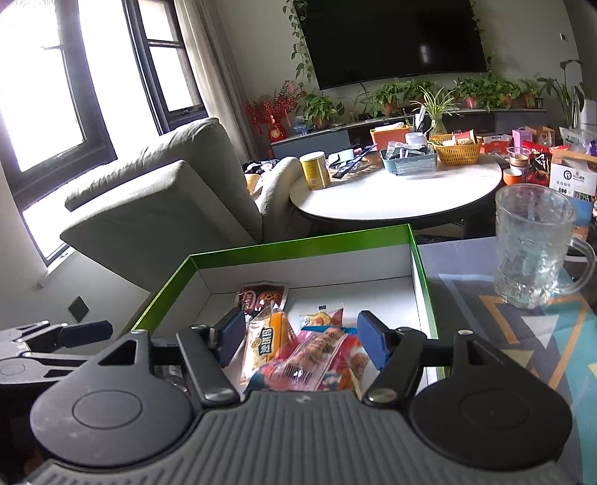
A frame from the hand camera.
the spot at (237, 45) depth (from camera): 6.6 feet
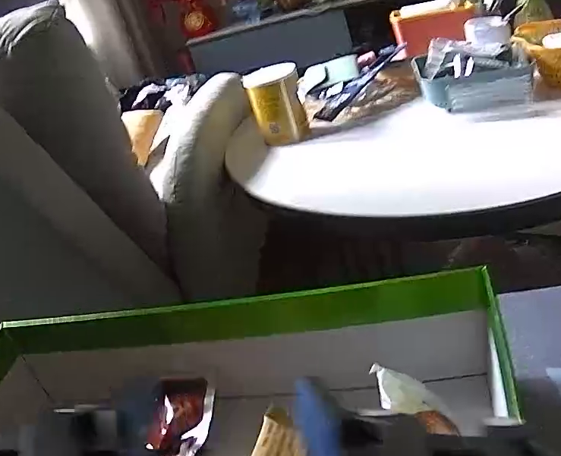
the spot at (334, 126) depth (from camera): 3.0 feet
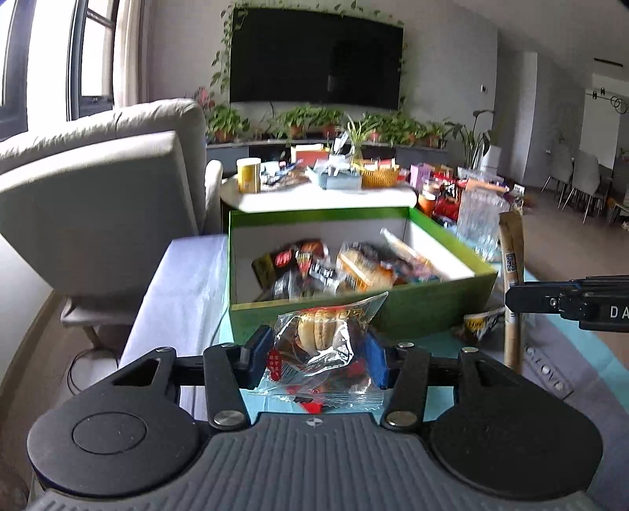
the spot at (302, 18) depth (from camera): 6.2 feet
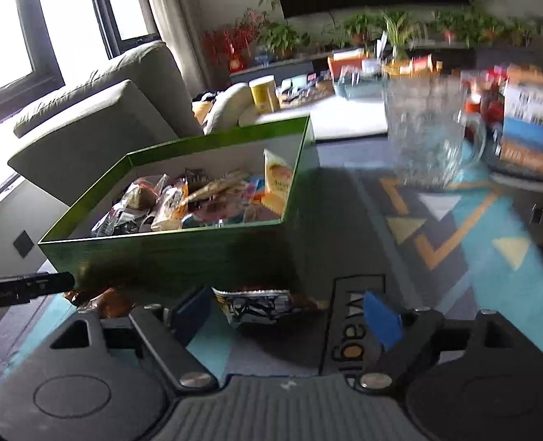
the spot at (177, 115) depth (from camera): 2.3 feet
